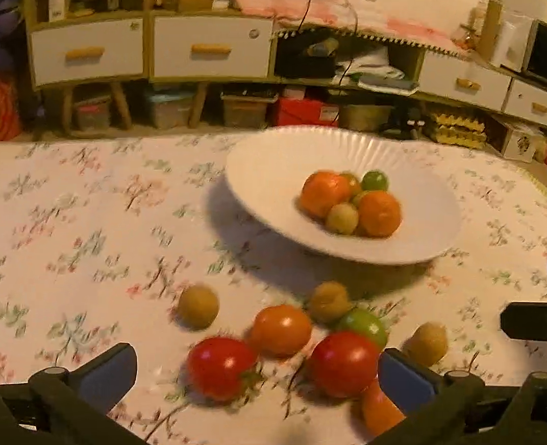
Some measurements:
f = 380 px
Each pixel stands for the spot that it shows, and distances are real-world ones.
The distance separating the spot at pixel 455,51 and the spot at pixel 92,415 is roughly one hundred fifty-two centimetres.
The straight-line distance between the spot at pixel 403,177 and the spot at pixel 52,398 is thirty-six centimetres.
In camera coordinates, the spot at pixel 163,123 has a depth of one hundred twenty-two centimetres.
